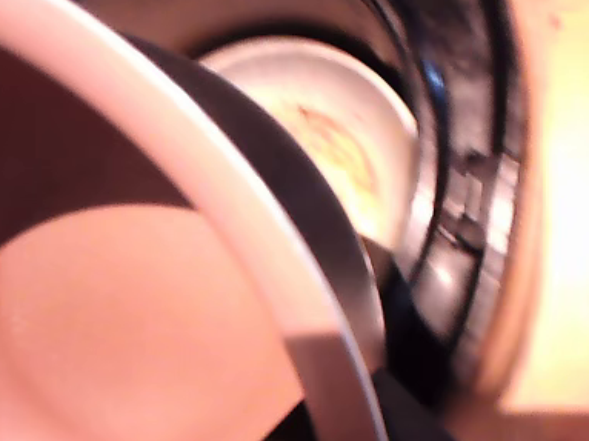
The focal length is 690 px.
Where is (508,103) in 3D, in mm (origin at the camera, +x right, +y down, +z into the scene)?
(62, -34, 198)

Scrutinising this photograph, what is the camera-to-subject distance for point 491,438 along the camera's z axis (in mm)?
348

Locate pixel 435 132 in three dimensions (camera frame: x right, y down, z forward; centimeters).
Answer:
(4.2, -2.6, 20.3)

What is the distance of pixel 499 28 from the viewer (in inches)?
7.97

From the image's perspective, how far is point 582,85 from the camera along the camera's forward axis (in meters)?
0.360

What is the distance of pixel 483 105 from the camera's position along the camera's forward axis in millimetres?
200

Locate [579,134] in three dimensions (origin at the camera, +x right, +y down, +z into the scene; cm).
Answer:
(14.8, -4.5, 35.7)

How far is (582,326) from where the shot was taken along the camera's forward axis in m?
0.343

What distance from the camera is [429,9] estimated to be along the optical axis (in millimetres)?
210

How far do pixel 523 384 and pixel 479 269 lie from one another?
0.595 ft

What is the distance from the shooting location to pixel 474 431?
1.150ft

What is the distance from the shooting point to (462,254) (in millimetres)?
195

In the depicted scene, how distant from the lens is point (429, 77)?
207 millimetres
